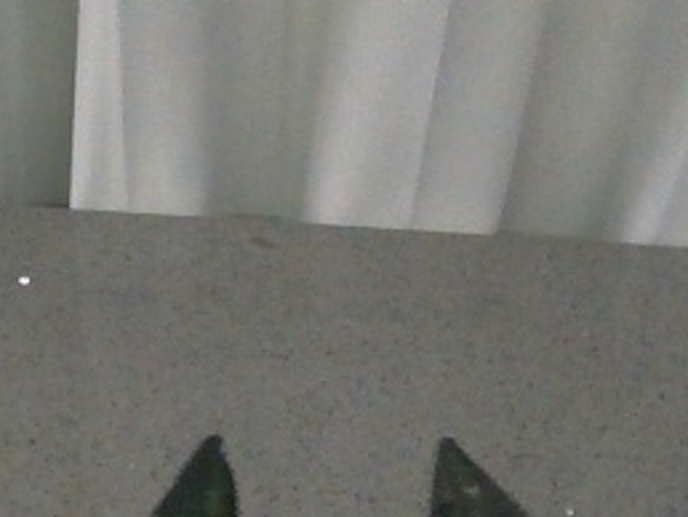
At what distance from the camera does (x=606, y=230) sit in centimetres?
70.0

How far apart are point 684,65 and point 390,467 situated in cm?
29.5

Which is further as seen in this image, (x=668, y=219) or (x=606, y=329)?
(x=668, y=219)

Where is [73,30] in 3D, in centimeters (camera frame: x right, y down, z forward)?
(-16.3, -13.7, 62.4)

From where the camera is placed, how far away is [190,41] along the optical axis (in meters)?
0.594

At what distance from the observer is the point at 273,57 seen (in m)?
0.632

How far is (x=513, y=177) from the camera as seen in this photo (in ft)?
2.212

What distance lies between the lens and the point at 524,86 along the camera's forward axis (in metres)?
0.623

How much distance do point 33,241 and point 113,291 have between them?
2.87 inches

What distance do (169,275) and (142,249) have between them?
0.034 metres

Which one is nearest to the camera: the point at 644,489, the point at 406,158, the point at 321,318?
the point at 644,489

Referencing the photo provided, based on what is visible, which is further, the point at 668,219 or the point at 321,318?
the point at 668,219

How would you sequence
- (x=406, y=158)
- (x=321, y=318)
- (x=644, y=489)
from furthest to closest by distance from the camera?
(x=406, y=158) > (x=321, y=318) > (x=644, y=489)

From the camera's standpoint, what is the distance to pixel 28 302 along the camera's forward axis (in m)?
0.570

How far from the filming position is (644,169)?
2.185 ft

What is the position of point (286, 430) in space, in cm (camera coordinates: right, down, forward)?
(-2.8, 8.1, 50.4)

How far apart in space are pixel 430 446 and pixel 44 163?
32.1cm

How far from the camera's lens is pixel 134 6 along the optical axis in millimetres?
567

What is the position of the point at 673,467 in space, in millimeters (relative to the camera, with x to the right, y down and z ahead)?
(150, 96, 511)

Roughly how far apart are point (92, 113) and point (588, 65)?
11.45 inches

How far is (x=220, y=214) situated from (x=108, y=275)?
10.0 cm

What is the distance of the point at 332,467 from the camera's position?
486 millimetres
